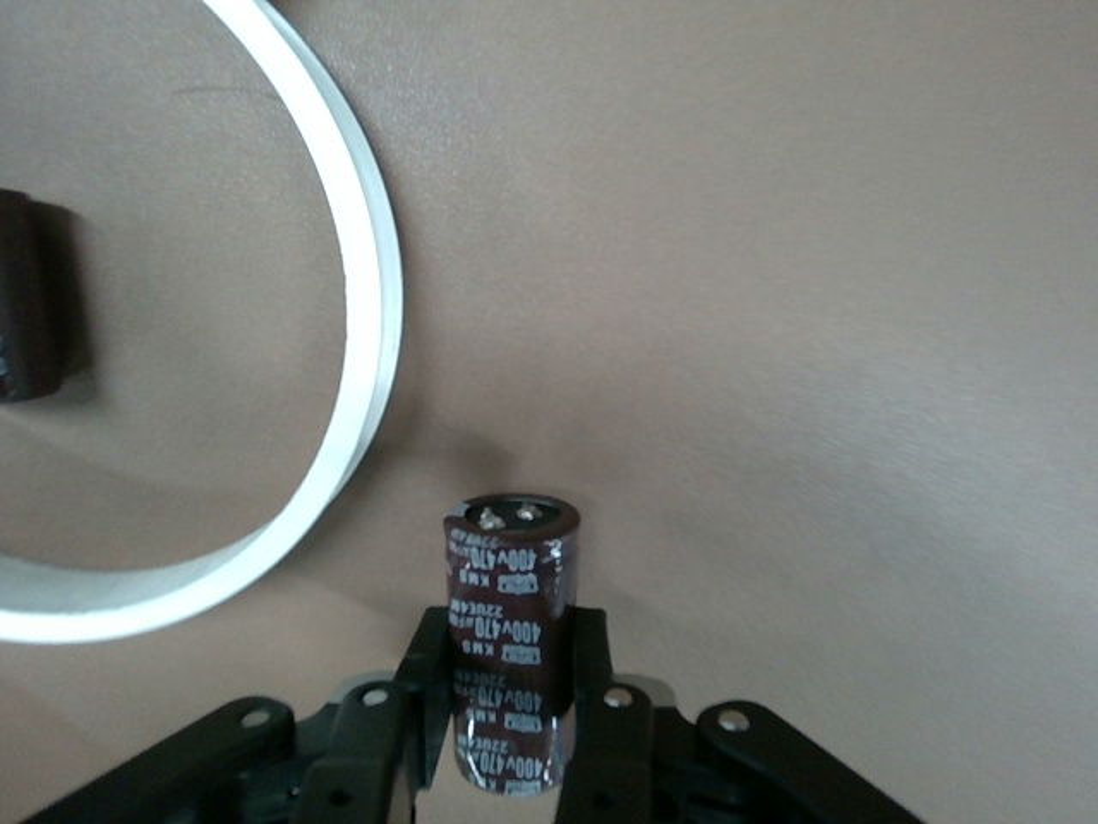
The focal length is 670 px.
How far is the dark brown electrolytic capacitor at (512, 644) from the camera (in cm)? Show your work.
Real span ≈ 2.5 cm
Edge pixels: (453, 644), (568, 644)
Apparent span = 568 - 453 = 115 px
Depth = focal length * real span / apparent span = 670 * 2.5 / 115 = 14.6 cm
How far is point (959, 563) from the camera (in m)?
0.181
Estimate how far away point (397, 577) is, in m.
0.179
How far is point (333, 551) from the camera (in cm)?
17.6
